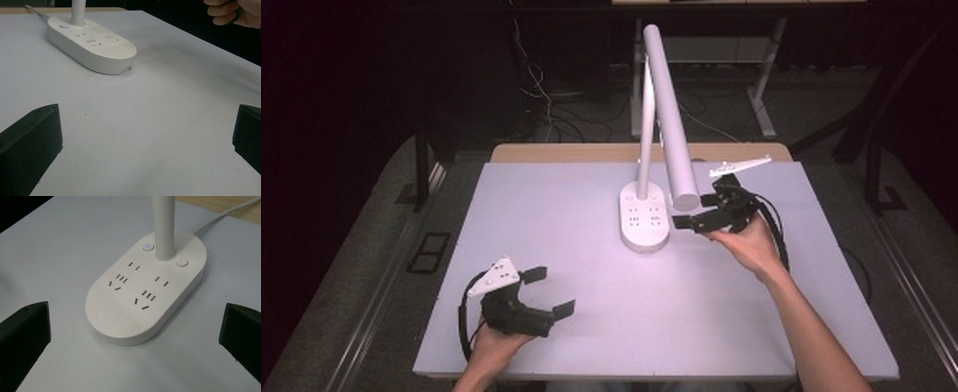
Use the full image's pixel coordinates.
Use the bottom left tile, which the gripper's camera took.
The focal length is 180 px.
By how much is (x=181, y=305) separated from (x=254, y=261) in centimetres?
11.2

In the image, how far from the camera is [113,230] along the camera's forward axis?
1.085 feet

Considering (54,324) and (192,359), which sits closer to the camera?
(192,359)

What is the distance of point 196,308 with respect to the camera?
0.220 m

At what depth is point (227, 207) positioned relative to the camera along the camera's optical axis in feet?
1.084

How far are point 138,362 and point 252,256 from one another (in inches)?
7.93

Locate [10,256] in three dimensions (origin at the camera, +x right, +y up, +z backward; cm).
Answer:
(-25.5, 7.9, -35.5)

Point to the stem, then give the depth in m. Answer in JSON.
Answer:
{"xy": [164, 224], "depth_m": 0.185}

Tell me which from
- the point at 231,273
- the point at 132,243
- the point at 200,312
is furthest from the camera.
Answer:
the point at 132,243

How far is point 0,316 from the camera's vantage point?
27.3 cm

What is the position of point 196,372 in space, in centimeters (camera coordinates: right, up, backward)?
(6.6, -7.9, -18.4)

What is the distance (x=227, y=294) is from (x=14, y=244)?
1.386 feet

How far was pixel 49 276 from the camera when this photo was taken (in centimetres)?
30.1

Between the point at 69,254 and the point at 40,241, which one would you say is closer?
the point at 69,254

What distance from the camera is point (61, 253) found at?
326mm

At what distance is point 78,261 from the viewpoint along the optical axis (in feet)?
0.999

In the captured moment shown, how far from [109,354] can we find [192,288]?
5.03 inches

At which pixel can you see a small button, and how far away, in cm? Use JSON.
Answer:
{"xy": [147, 246], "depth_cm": 24.6}

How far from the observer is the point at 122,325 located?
0.193 m
